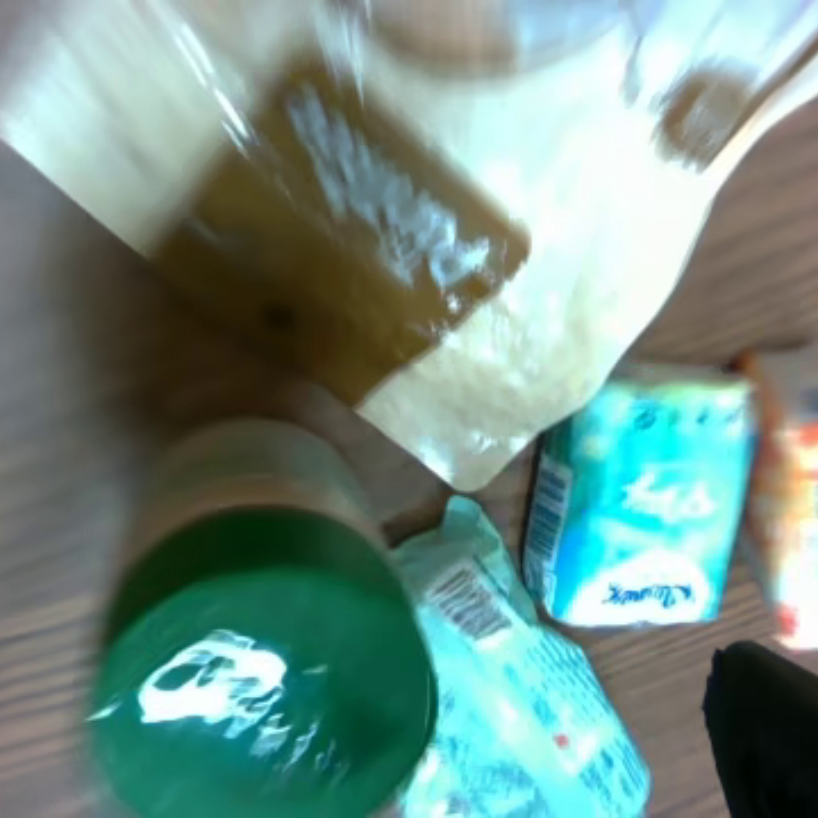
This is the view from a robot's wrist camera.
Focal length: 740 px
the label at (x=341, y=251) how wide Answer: roughly 6.7 centimeters
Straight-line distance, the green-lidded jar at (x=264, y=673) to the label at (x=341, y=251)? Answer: roughly 9.5 centimeters
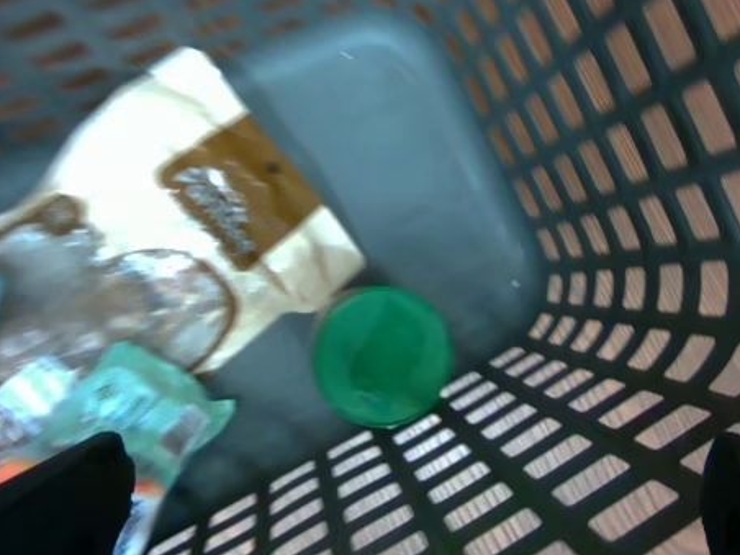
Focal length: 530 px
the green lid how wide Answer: roughly 6.6 centimeters
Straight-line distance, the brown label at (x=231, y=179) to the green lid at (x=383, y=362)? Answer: roughly 13.3 centimeters
